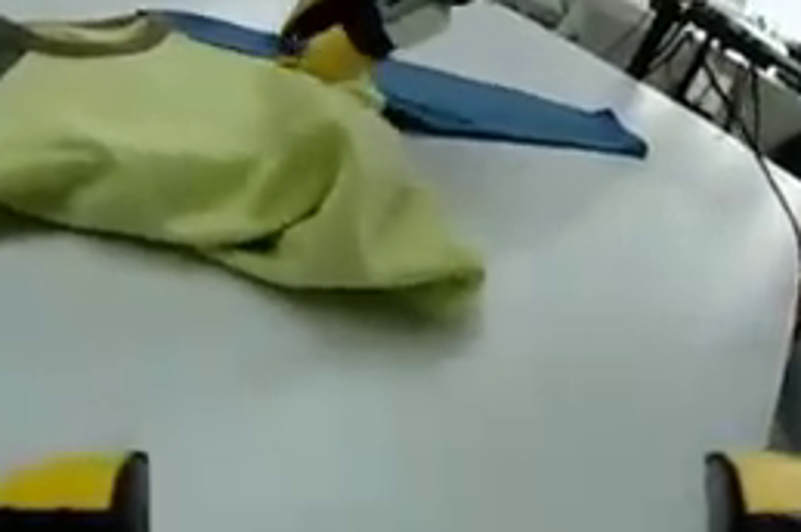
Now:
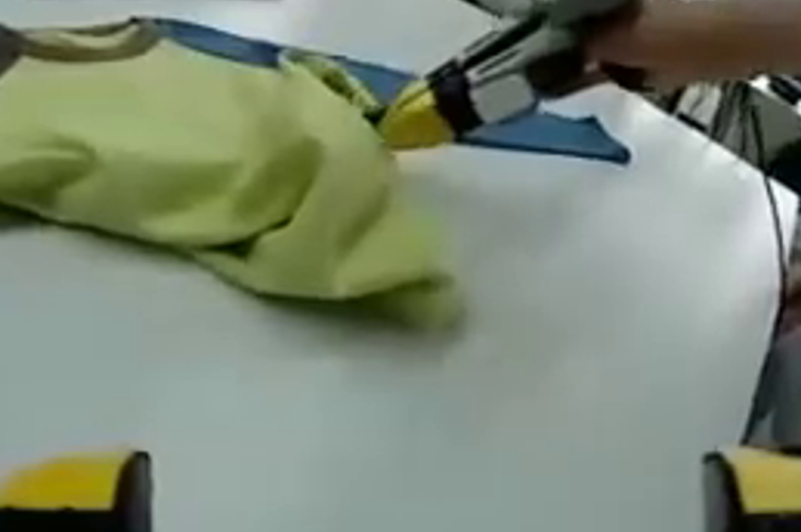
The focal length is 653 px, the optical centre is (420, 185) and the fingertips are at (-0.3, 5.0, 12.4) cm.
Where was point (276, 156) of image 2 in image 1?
[296, 148]
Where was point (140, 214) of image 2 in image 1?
[157, 215]
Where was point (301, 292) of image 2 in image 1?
[332, 283]
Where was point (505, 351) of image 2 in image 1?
[528, 345]
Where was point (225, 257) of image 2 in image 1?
[248, 255]
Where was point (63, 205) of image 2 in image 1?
[76, 209]
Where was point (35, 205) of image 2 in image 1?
[46, 210]
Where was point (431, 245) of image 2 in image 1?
[457, 237]
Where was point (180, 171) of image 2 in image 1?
[197, 168]
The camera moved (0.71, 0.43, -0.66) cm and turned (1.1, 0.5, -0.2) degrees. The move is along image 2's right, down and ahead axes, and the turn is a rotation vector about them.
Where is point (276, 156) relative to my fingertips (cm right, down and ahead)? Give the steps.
In image 1: (296, 148)
Lens distortion: too large to triangulate
Estimated depth: about 28.4 cm
Right of the camera = (x - centre x) * depth / focal length = (276 - 420) * 28.4 / 653 = -6.3 cm
Down from the camera = (y - centre y) * depth / focal length = (156 - 185) * 28.4 / 653 = -1.3 cm
Offset = (right, down, depth) - fingertips = (-6.3, -1.3, 28.4) - (-0.3, 5.0, 12.4) = (-6.0, -6.3, 16.0) cm
Between the fingers? no
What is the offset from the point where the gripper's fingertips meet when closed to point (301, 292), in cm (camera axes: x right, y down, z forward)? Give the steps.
In image 1: (332, 283)
Lens distortion: too large to triangulate
Estimated depth: about 25.5 cm
Right of the camera: about -4.8 cm
Down from the camera: about 4.3 cm
Offset = (right, down, depth) - fingertips = (-4.8, 4.3, 25.5) - (-0.3, 5.0, 12.4) = (-4.5, -0.7, 13.1) cm
Between the fingers? no
